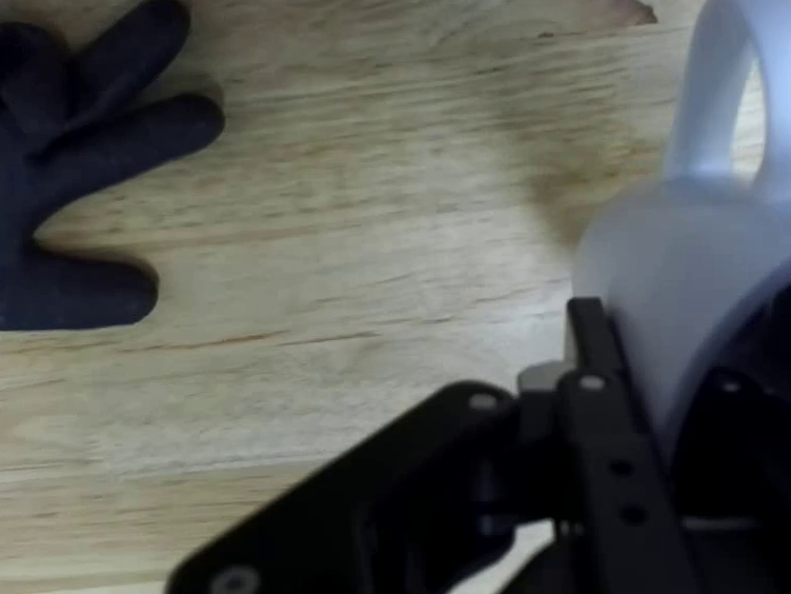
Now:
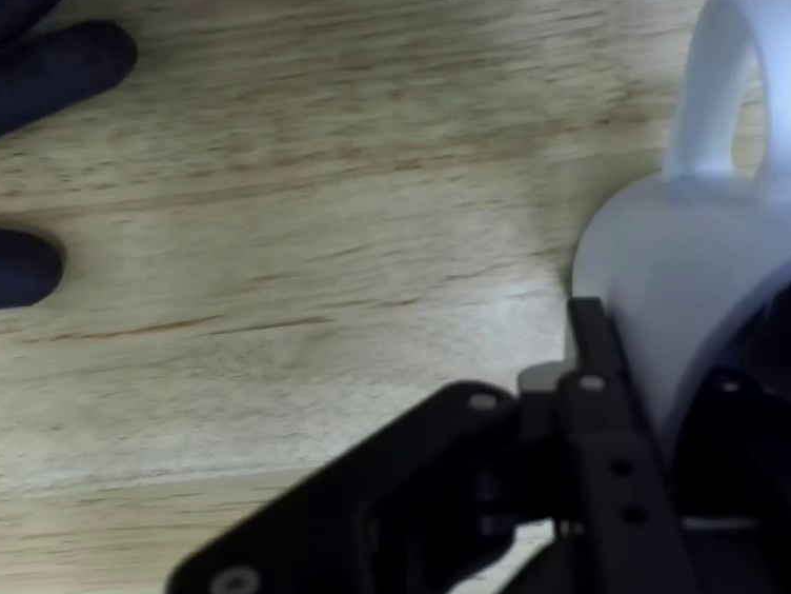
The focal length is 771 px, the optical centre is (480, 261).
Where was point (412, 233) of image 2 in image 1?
[449, 264]
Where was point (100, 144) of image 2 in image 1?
[188, 190]
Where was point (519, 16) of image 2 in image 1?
[542, 87]
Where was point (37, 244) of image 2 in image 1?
[135, 273]
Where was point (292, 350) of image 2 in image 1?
[347, 359]
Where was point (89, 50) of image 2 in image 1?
[186, 118]
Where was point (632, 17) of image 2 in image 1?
[637, 89]
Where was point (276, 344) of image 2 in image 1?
[333, 355]
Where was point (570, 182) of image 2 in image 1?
[582, 223]
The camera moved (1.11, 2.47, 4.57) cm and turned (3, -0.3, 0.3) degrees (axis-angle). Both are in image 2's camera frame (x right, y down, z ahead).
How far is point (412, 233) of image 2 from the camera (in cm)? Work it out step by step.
In image 1: (449, 264)
Lens distortion: small
Corrected for the turn = (449, 264) rotated by (-3, 0.3, -0.3) degrees = (453, 305)
Shift in y = 305 - 233 = 72 px
Pixels from centre = 305 - 261 = 44 px
Depth = (focal length * move down - pixels from centre * move ahead) / shift = (771 * 2.47 - 44 * 4.57) / 72 = (1904.37 - 201.08) / 72 = 1703.29 / 72 = 23.7 cm
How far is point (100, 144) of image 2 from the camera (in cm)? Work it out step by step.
In image 1: (188, 190)
Lens distortion: small
Corrected for the turn = (188, 190) rotated by (-3, 0.3, -0.3) degrees = (193, 232)
Shift in x = 193 - 100 = 93 px
Pixels from centre = 193 - 480 = -287 px
Depth = (focal length * move right - pixels from centre * move ahead) / shift = (771 * 1.11 - (-287) * 4.57) / 93 = (855.81 - (-1311.59)) / 93 = 2167.4 / 93 = 23.3 cm
